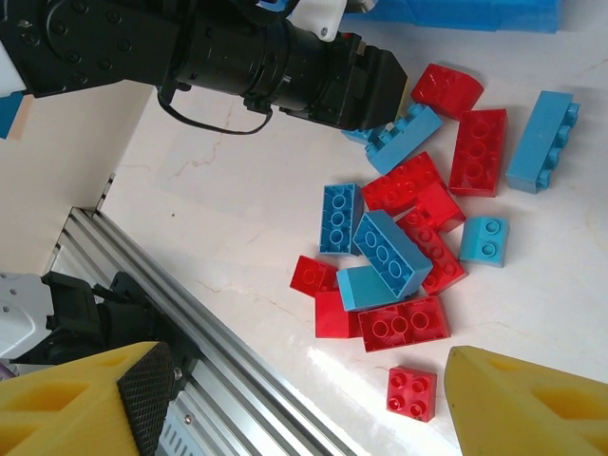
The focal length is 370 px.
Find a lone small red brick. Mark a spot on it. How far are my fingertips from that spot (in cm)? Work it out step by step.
Where the fingertips would meet: pixel (307, 361), depth ≈ 9.4 cm
Lone small red brick: pixel (410, 391), depth ≈ 27.4 cm
Ahead = object depth - fingertip depth = 27.4 - 9.4 = 18.0 cm
Right of the fingertips ≈ 7.9 cm
Down from the fingertips ≈ 8.7 cm
Total distance = √(ahead² + right² + down²) = √(18.0² + 7.9² + 8.7²) = 21.5 cm
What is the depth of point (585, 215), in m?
0.25
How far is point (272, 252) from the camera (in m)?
0.39
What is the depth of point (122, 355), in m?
0.08
